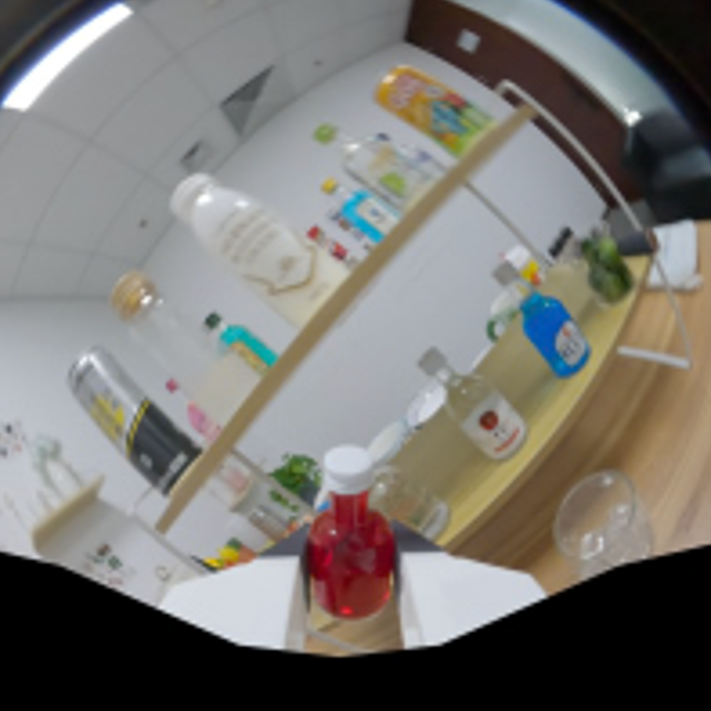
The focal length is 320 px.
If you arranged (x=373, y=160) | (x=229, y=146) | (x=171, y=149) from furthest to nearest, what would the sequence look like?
(x=229, y=146)
(x=171, y=149)
(x=373, y=160)

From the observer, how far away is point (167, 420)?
21.8 centimetres

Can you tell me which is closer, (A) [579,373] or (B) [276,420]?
(A) [579,373]

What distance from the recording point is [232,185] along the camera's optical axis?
1.890 m

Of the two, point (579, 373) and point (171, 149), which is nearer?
point (579, 373)

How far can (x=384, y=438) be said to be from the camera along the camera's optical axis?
65.2 cm

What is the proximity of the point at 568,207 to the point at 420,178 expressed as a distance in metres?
2.720

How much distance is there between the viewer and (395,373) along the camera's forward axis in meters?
2.041

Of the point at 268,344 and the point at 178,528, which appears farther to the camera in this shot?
the point at 268,344

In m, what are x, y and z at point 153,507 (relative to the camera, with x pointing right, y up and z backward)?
(-0.774, -0.576, -0.923)

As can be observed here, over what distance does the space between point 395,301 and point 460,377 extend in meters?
1.832

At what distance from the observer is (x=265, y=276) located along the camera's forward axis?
0.185 meters

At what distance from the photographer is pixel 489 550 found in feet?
1.022

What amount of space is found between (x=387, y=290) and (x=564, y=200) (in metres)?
1.790

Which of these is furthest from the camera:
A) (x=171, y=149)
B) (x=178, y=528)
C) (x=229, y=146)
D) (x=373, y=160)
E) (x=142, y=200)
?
(x=229, y=146)

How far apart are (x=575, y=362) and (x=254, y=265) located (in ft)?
0.774

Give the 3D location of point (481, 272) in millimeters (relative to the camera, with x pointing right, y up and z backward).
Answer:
(863, 573, -1985)

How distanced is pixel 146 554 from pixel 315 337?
1.086 meters

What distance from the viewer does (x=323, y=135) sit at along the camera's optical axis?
0.622ft

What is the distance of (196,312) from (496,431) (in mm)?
2167

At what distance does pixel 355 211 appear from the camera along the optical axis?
0.932ft

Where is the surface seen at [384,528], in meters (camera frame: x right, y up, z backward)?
(0.011, -0.063, -0.103)

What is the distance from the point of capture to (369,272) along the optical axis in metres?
0.171
